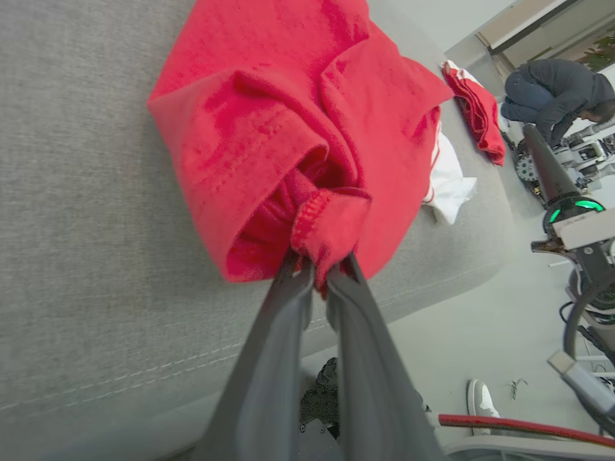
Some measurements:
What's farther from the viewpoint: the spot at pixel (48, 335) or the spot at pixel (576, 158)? the spot at pixel (576, 158)
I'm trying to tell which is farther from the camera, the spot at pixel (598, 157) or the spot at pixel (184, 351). the spot at pixel (598, 157)
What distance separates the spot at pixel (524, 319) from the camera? 1.419 m
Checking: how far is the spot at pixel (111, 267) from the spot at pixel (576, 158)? 3.274 m
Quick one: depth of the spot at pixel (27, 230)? 0.122 m
